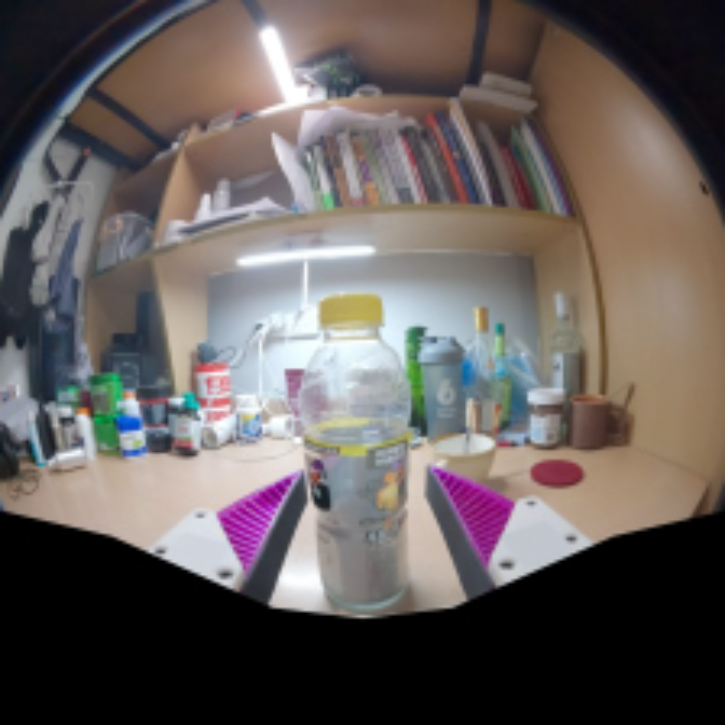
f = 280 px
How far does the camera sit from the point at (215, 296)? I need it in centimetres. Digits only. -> 88.9
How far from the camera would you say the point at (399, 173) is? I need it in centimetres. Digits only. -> 51.2
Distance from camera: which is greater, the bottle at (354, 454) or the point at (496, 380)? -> point at (496, 380)
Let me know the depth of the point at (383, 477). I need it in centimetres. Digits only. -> 14.8
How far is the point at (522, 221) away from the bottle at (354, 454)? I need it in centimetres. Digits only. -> 58.7
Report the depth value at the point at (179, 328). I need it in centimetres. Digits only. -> 64.3
